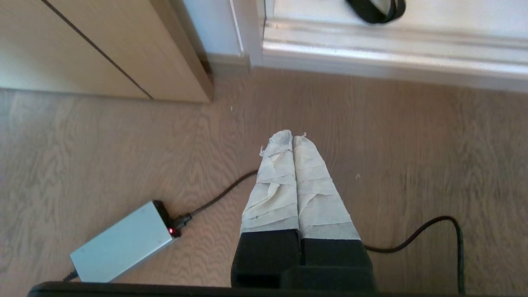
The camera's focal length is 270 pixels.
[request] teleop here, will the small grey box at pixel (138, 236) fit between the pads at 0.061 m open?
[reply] no
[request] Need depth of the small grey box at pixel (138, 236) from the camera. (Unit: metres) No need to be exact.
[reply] 0.61 m
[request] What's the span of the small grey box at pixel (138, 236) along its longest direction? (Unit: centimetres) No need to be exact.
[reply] 23 cm
